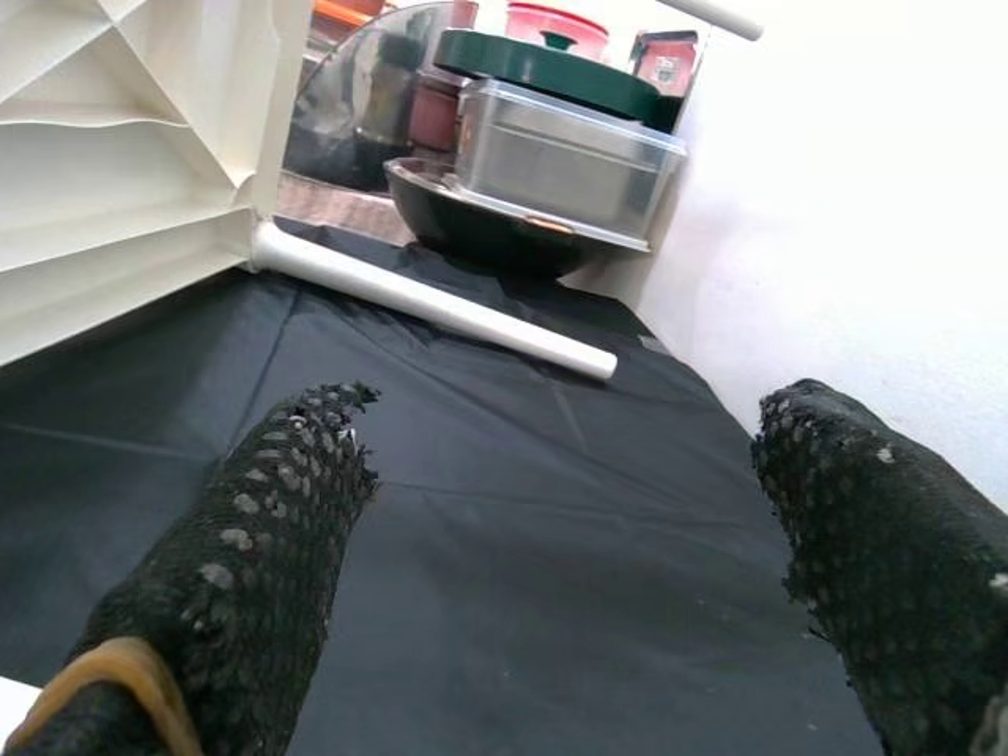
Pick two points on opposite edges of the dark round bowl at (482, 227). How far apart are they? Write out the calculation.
Physical size ≈ 28.7 cm
Endpoints: (390, 182), (571, 270)
Size in pixels = √((571 − 390)² + (270 − 182)²) = 201 px
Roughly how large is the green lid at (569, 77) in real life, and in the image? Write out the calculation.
Physical size ≈ 30.1 cm
Endpoints: (440, 44), (658, 101)
Size in pixels = √((658 − 440)² + (101 − 44)²) = 225 px
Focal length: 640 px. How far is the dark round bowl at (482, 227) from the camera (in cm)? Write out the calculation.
Distance from the camera = focal length × physical size / size in pixels = 640 × 28.7 / 201 = 91.4 cm
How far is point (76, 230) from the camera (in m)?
0.29
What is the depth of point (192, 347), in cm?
44.0
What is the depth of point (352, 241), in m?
0.81
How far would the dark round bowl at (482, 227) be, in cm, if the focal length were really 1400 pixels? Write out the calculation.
Distance from the camera = focal length × physical size / size in pixels = 1400 × 28.7 / 201 = 199.9 cm
